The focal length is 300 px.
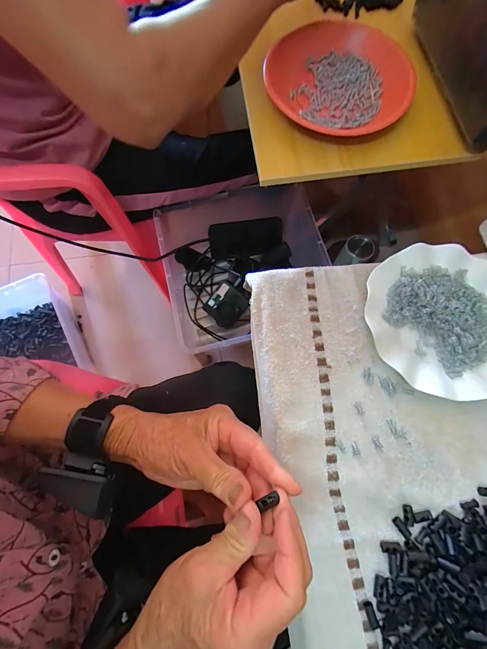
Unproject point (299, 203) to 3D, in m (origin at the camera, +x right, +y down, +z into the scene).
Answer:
(0.120, -0.257, 0.642)

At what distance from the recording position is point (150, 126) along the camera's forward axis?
0.308m

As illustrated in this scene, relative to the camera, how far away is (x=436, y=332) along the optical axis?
35.2cm

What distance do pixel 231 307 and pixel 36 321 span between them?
58.7 centimetres

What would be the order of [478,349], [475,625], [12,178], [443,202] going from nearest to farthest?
[475,625], [478,349], [12,178], [443,202]

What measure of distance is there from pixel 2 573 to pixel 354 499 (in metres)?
0.312

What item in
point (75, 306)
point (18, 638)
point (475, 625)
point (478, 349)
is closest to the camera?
point (18, 638)

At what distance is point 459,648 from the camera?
0.262 meters

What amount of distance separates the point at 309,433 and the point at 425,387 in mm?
137

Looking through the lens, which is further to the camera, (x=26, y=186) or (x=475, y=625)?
(x=26, y=186)

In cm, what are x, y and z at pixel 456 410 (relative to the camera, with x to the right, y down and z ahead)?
(24.2, 9.8, 34.3)

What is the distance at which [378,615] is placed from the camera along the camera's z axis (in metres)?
0.280

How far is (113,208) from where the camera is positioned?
0.502 meters

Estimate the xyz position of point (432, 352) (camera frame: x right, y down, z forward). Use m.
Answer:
(0.222, 0.033, 0.354)

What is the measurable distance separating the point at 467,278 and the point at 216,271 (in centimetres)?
47.2

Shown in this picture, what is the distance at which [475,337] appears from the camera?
343 mm

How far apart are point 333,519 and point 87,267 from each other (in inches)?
36.72

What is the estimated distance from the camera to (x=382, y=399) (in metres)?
0.340

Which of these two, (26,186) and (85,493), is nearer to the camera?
(85,493)

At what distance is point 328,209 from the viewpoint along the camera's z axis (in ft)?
2.395

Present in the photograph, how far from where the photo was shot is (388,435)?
330 mm

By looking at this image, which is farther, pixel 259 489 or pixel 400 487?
pixel 400 487

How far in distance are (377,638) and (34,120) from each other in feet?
2.353
